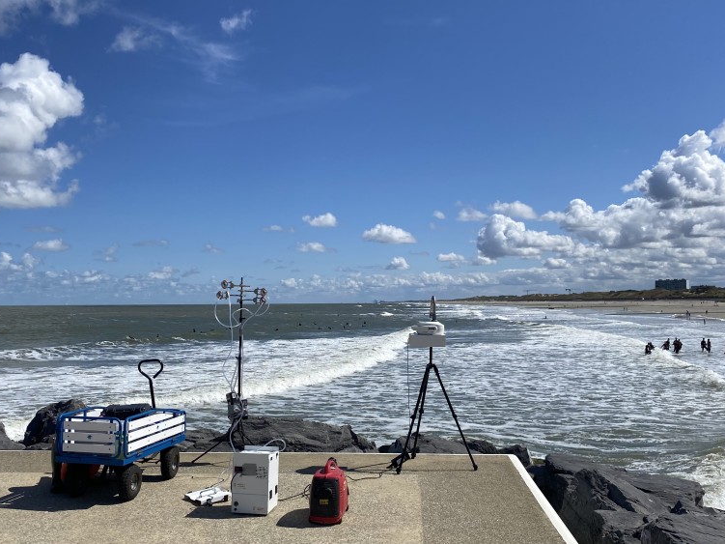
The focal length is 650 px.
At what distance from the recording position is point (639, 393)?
2215cm

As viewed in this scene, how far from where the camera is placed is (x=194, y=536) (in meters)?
6.69

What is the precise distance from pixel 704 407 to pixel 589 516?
1374 cm

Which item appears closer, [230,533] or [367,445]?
[230,533]

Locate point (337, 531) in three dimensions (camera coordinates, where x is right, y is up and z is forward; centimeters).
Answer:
(-26, -272, 680)

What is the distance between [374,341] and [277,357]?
1384cm

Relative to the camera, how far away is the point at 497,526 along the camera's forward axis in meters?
6.90

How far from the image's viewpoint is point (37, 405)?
70.3 feet

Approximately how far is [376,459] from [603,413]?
10983mm

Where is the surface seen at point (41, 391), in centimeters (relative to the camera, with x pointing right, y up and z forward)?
(-1212, -454, 2478)

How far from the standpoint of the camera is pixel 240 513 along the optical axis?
24.3 feet

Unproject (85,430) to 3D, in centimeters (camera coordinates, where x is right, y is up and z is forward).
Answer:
(-331, -190, 782)

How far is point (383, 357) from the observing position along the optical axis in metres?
37.1

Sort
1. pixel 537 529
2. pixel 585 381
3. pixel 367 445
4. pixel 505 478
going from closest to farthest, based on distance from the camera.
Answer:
pixel 537 529, pixel 505 478, pixel 367 445, pixel 585 381

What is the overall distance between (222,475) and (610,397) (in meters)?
16.0

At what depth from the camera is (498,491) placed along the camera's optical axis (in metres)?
8.08

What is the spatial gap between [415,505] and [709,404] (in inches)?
628

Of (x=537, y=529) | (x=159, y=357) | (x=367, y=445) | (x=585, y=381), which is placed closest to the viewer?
(x=537, y=529)

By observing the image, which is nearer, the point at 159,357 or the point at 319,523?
the point at 319,523

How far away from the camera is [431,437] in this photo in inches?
462

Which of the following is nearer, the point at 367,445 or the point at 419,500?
the point at 419,500

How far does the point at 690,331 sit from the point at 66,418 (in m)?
59.2

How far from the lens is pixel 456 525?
6.94 meters
